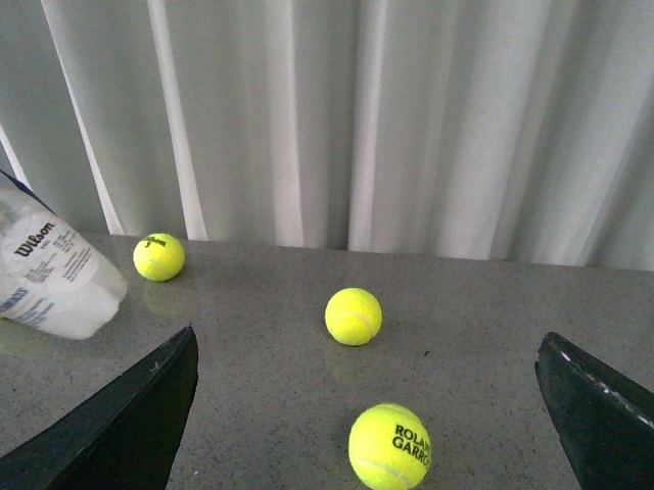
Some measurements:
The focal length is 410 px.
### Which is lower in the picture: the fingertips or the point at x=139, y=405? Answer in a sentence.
In the picture, the point at x=139, y=405 appears lower than the fingertips.

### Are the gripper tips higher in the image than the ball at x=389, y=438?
Yes.

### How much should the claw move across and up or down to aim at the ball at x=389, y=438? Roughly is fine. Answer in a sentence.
Correction is 41 mm right and 218 mm down.

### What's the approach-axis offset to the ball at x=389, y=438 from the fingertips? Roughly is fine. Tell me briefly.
Roughly 126 mm ahead of the tips.

